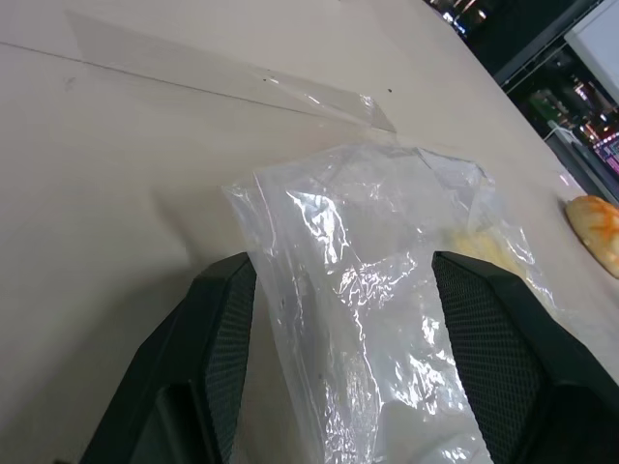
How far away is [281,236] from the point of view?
0.348 ft

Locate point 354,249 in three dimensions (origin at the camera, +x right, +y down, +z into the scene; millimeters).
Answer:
(14, 4, 127)

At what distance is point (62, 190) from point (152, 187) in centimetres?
2.1

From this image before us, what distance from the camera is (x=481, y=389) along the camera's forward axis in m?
0.076

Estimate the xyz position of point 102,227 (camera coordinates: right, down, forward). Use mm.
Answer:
(-49, -2, 90)

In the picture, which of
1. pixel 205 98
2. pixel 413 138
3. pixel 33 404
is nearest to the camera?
pixel 33 404

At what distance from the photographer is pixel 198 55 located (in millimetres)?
146

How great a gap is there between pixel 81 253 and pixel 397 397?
0.302ft

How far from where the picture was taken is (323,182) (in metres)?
0.143

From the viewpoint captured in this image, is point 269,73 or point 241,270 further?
point 269,73

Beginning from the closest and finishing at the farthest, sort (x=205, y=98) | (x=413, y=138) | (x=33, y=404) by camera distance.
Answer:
(x=33, y=404), (x=205, y=98), (x=413, y=138)

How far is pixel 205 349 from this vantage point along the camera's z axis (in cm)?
6.3

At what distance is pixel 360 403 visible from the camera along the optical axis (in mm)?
103

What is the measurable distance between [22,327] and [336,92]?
172 mm

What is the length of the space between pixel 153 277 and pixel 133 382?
3.0 centimetres

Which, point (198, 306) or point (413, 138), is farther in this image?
point (413, 138)

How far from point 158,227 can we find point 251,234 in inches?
0.93

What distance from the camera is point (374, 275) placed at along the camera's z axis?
5.05 inches

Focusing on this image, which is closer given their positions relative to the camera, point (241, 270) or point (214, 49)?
point (241, 270)

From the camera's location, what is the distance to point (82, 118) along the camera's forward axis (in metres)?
0.101

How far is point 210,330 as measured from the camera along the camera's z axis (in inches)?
2.63

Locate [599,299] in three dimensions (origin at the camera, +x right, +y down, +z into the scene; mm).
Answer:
(224, 49, 300)
